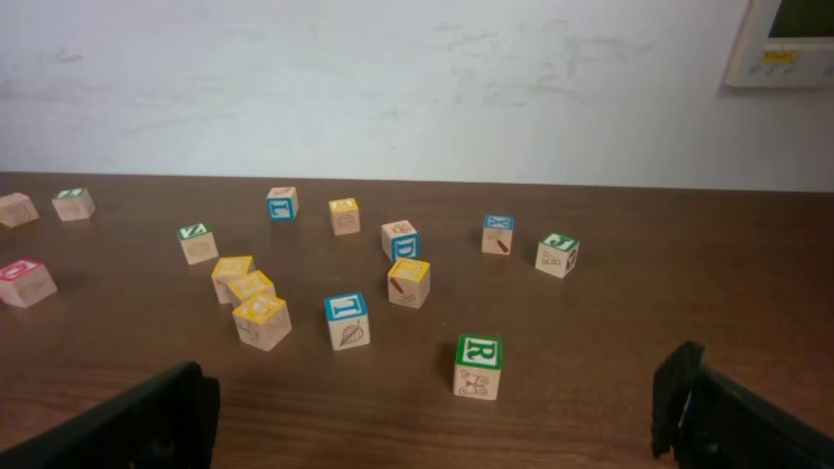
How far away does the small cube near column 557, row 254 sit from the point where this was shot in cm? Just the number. 41
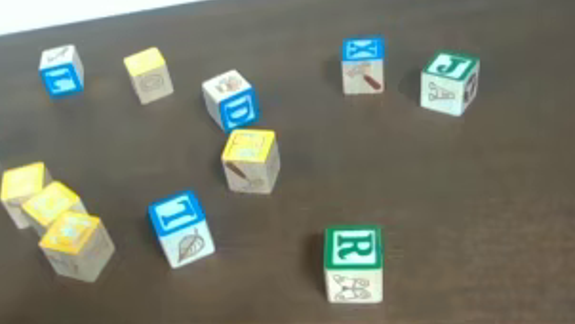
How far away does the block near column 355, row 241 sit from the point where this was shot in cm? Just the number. 34
